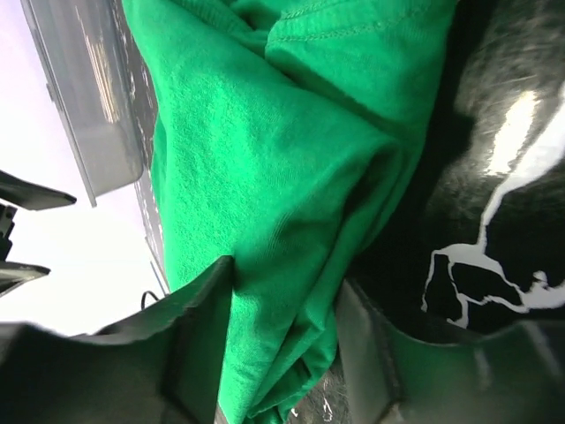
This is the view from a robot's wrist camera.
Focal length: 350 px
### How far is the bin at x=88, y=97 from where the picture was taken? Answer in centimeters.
It's roughly 47.3 centimeters from the lens.

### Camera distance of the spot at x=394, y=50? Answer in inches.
Maybe 3.2 inches.

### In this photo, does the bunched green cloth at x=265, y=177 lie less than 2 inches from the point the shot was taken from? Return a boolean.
false

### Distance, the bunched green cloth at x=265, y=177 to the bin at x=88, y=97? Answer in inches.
Somewhere around 18.7 inches.

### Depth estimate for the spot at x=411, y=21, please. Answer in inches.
It's about 3.1 inches away.

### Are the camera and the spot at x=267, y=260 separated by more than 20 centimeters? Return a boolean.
false

